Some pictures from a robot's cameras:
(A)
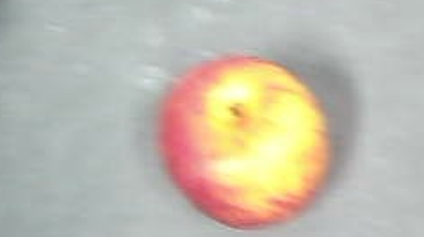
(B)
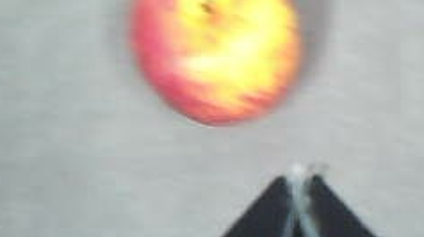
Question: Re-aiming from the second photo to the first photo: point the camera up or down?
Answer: Up

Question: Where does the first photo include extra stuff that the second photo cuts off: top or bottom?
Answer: Top

